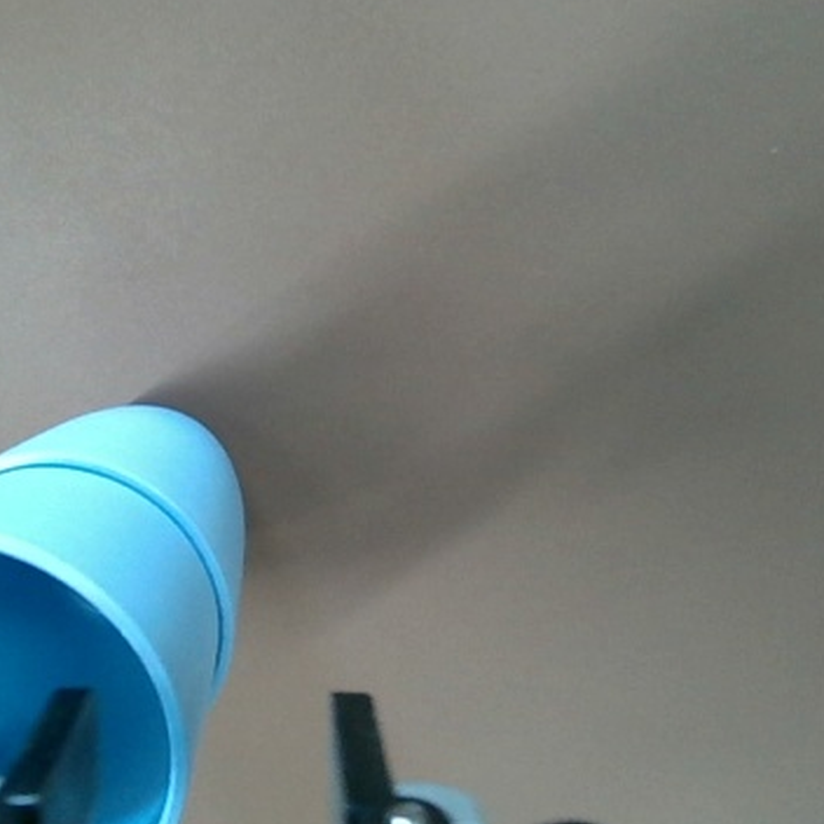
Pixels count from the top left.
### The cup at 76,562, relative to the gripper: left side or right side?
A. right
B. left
B

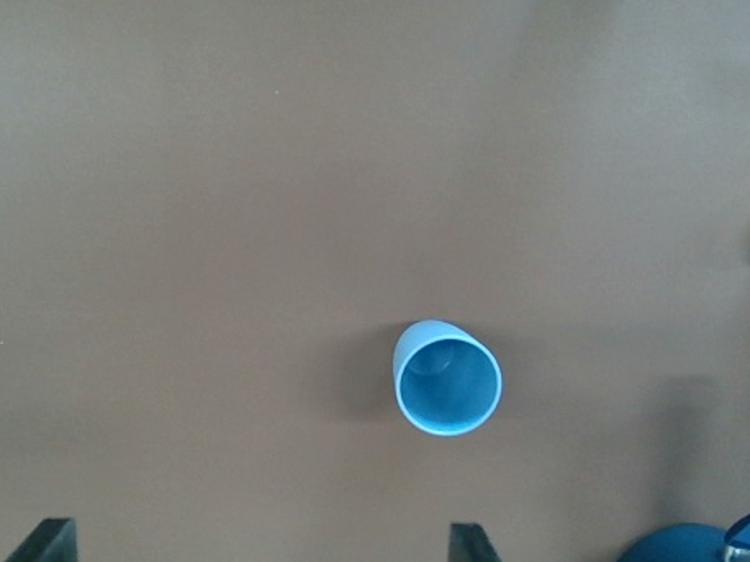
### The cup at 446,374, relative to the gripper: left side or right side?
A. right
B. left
A

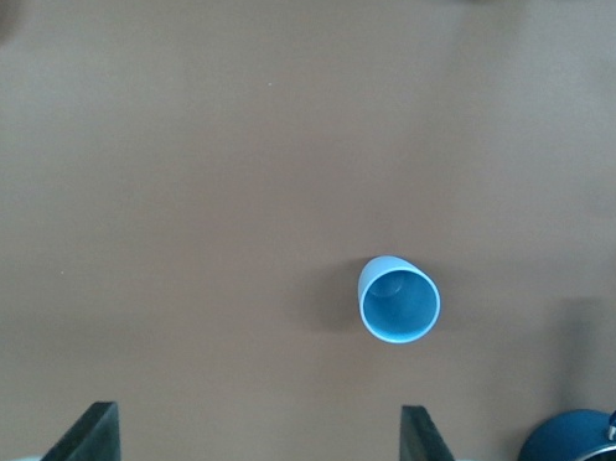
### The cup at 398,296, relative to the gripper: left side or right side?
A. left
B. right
B

